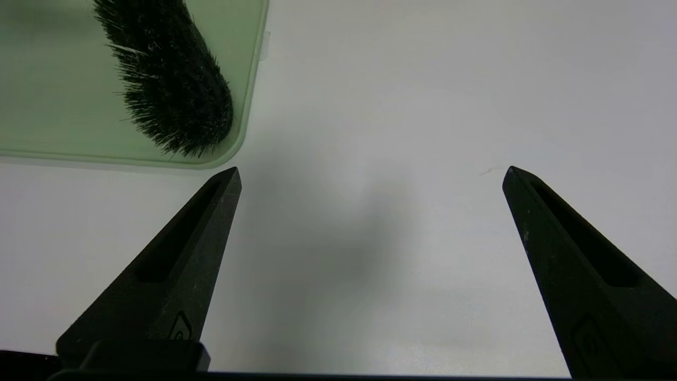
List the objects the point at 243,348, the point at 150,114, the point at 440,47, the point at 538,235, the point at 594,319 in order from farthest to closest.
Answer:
1. the point at 440,47
2. the point at 243,348
3. the point at 150,114
4. the point at 538,235
5. the point at 594,319

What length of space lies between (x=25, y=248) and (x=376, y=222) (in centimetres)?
27.5

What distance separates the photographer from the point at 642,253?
0.818ft

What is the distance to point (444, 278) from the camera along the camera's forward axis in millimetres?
250

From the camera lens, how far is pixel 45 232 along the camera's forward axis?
0.882 feet

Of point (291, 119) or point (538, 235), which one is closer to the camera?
point (538, 235)

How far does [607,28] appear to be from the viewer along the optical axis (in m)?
0.302

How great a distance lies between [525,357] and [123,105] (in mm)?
372

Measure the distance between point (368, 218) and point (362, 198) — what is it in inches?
0.67

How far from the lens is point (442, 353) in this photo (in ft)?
0.776

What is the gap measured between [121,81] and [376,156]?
0.234 m

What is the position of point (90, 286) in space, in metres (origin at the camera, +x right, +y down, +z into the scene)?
(-0.189, 0.071, 0.256)

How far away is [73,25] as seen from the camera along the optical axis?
318 mm

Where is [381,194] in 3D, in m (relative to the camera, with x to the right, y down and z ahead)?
(0.031, 0.002, 0.268)

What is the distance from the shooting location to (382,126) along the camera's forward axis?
284 mm

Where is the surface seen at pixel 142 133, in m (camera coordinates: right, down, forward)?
(-0.167, -0.050, 0.286)

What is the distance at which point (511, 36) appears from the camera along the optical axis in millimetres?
303

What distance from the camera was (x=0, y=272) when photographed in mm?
262

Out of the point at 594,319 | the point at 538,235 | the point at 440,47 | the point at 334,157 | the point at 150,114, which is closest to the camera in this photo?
the point at 594,319

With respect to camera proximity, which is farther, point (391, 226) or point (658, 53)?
point (658, 53)

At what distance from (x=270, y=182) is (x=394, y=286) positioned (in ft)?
0.409

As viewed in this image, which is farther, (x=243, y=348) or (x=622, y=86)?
(x=622, y=86)

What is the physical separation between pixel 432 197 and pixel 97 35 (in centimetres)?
33.5
